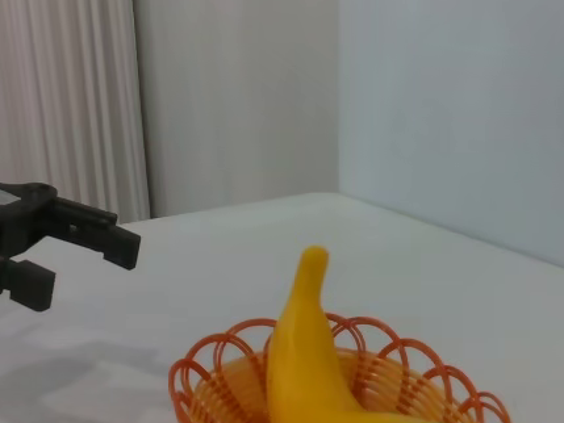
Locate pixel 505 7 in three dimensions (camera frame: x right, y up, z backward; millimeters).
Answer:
(195, 179, -700)

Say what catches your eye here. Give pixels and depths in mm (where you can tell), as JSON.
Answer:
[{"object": "banana", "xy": [338, 419]}, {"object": "basket", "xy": [220, 402], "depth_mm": 396}, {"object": "white curtain", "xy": [30, 33], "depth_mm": 1622}]

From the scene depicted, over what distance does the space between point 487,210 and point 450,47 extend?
0.16 m

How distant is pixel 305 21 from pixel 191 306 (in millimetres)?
661

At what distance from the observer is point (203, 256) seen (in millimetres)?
745

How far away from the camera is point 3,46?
160.2 centimetres

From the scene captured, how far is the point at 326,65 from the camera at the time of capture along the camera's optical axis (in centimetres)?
114.1

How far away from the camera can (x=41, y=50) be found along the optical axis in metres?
1.64

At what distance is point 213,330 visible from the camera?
577mm

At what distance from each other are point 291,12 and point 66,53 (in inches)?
26.18

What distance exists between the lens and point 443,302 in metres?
0.62

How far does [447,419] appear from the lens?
392 millimetres

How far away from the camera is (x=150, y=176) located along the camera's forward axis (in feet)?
6.27

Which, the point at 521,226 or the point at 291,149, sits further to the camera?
the point at 291,149

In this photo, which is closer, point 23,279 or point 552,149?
point 23,279

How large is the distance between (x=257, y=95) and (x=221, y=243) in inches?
23.60

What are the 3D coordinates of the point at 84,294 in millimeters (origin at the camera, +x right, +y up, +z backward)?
(-163, -69, -656)

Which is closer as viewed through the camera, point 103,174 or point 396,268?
point 396,268
